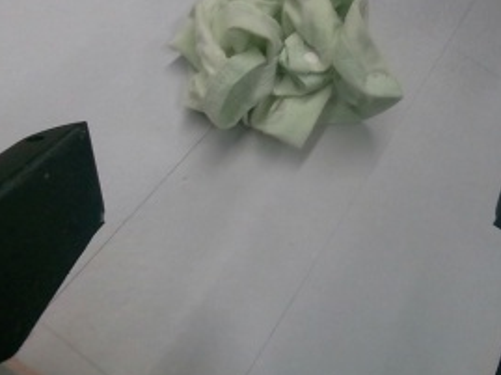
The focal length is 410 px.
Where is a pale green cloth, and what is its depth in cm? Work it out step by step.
Position in the image: (272, 41)
Edges: (189, 90), (365, 25)
Apparent span = √((365 - 189)² + (90 - 25)²) = 188 px
True span ≈ 9.9 cm
Depth = focal length × true span / apparent span = 410 × 9.9 / 188 = 21.6 cm
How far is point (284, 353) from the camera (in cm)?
19.3
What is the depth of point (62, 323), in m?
0.179
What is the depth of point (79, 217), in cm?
8.0
